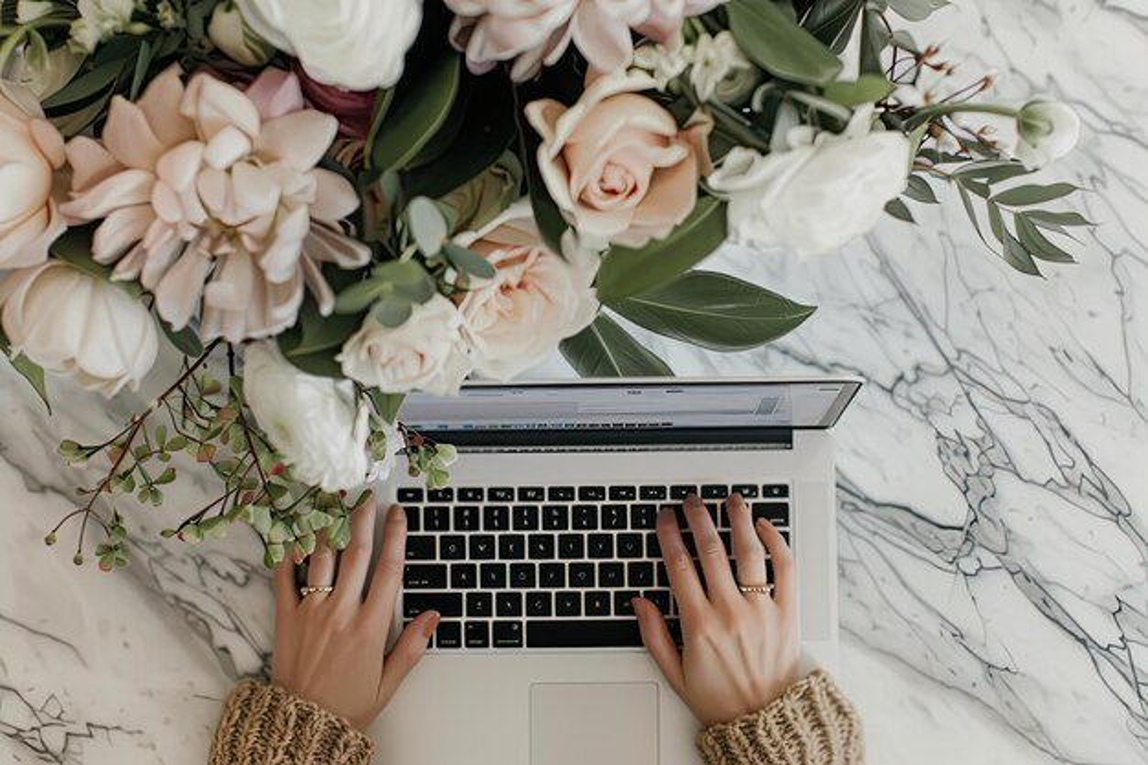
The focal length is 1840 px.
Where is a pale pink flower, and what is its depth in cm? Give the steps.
Position in the image: (217, 200)
Opposite edges: (77, 138), (356, 266)
Span in pixels = sqrt((356 - 77)**2 + (266 - 138)**2) = 307 px
Real span ~ 14.4 cm
Depth = focal length * real span / span in pixels = 1840 * 14.4 / 307 = 86.3 cm
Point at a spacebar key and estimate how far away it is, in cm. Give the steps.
Position in the image: (584, 633)
Opposite edges: (527, 633), (640, 633)
Span in pixels = 640 - 527 = 113 px
Real span ~ 7.9 cm
Depth = focal length * real span / span in pixels = 1840 * 7.9 / 113 = 128.6 cm
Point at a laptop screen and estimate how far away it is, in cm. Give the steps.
Position in the image: (631, 404)
Opposite edges: (400, 411), (851, 397)
Span in pixels = sqrt((851 - 400)**2 + (411 - 397)**2) = 451 px
Real span ~ 29.5 cm
Depth = focal length * real span / span in pixels = 1840 * 29.5 / 451 = 120.4 cm
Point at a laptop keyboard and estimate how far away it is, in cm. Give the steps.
Position in the image: (552, 560)
Opposite edges: (406, 582), (791, 527)
Span in pixels = sqrt((791 - 406)**2 + (582 - 527)**2) = 389 px
Real span ~ 27.0 cm
Depth = focal length * real span / span in pixels = 1840 * 27.0 / 389 = 127.7 cm
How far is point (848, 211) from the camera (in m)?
0.85
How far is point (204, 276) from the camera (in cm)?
87.2
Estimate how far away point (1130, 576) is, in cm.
132.2
